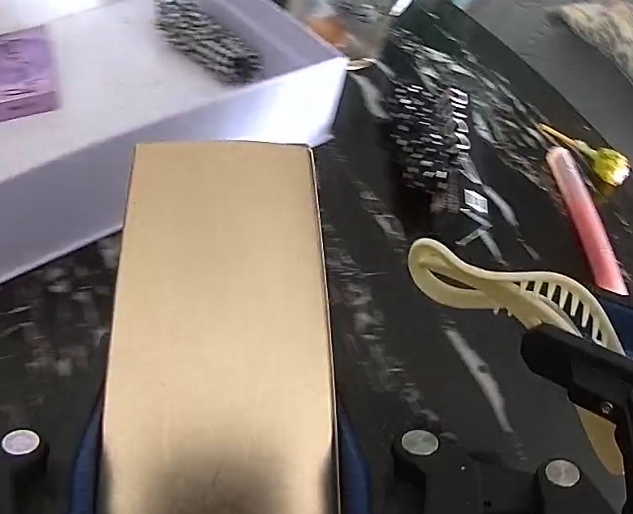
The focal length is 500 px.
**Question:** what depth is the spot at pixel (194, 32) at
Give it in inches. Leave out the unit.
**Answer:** 11.9

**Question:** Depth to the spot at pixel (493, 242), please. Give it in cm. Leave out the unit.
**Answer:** 27.9

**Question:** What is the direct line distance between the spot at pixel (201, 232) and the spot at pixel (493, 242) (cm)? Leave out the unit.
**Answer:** 21.6

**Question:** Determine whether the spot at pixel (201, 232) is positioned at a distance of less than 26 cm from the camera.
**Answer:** Yes

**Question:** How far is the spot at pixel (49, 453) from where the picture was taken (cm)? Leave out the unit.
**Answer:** 7.3

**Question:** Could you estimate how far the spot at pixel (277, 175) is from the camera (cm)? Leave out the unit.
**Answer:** 11.6

